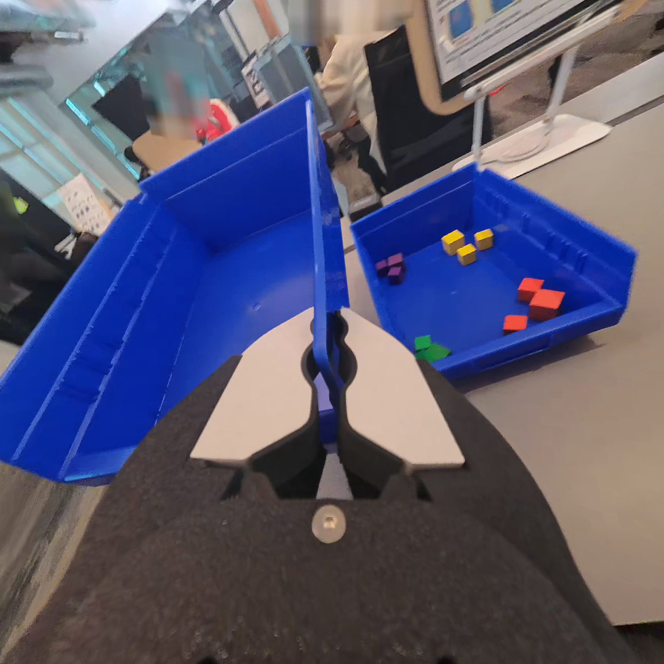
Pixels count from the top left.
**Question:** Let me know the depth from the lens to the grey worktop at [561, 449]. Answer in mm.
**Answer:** 251 millimetres.

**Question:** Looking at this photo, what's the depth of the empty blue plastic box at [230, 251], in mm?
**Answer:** 355 millimetres.

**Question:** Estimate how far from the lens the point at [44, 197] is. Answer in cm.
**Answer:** 475.8 centimetres.

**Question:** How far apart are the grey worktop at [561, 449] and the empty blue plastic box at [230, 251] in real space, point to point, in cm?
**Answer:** 40.8 centimetres.

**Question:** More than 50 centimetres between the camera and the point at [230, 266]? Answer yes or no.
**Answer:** No.

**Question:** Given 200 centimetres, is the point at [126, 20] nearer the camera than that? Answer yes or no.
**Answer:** No.

